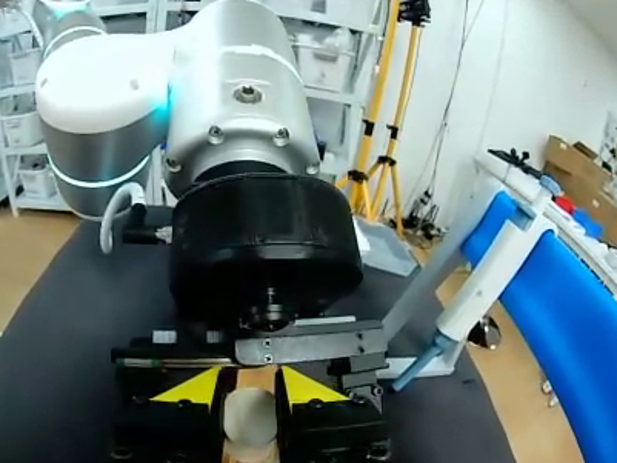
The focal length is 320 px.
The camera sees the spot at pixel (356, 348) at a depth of 14.6 cm.
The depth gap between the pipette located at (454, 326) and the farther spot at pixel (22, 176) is 136.0 cm.
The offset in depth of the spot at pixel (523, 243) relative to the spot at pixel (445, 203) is -248.9 cm.
